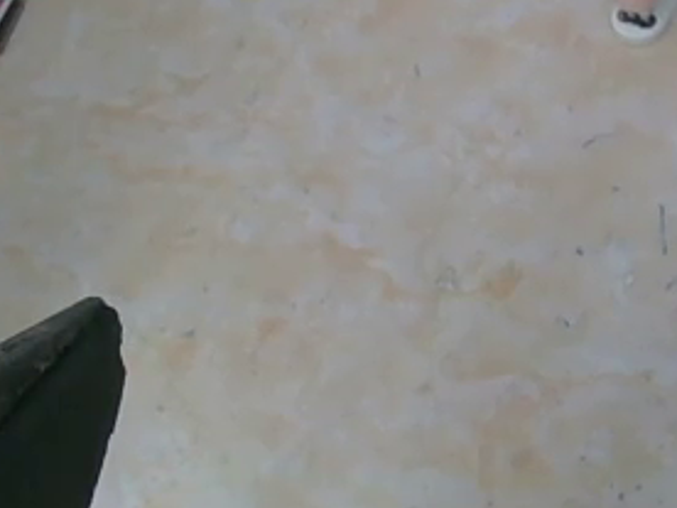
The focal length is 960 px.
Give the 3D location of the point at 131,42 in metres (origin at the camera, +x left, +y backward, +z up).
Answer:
(0.118, -0.560, 0.122)

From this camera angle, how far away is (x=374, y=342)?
44.7 centimetres

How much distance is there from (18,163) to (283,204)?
16.4cm

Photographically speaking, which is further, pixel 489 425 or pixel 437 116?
pixel 437 116

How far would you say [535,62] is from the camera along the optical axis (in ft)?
1.562

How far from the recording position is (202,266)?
490 millimetres

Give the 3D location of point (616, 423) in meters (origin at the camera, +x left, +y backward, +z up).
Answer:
(-0.117, -0.400, -0.071)

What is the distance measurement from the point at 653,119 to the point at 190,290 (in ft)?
0.792

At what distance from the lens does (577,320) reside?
1.384 feet

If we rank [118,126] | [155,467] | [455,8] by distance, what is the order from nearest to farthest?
[155,467], [455,8], [118,126]

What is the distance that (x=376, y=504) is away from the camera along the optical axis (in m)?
0.420

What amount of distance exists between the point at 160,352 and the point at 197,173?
0.317ft

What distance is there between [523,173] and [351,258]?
3.64 inches

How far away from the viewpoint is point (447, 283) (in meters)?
0.447

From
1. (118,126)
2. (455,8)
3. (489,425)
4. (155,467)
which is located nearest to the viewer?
(489,425)

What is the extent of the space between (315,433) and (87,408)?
1.010 feet

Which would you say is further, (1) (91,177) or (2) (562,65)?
(1) (91,177)

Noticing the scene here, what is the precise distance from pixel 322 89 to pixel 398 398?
0.566 ft

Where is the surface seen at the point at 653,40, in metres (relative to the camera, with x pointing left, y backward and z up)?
(-0.157, -0.460, 0.106)

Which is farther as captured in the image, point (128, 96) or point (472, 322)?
point (128, 96)

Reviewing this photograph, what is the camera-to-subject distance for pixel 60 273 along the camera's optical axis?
1.686ft

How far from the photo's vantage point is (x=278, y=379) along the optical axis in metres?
0.455

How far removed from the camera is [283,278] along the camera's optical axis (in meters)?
0.473
